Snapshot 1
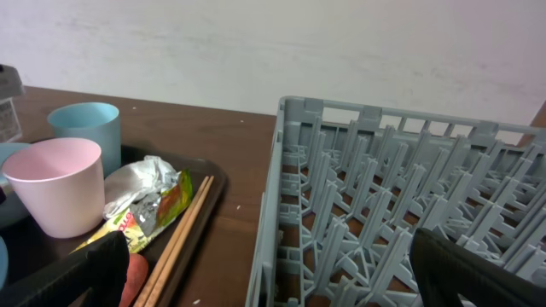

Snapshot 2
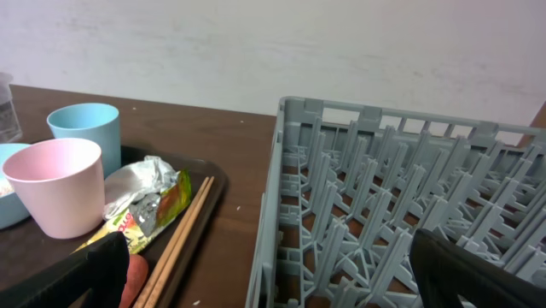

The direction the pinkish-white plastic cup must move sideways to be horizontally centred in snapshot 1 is right.
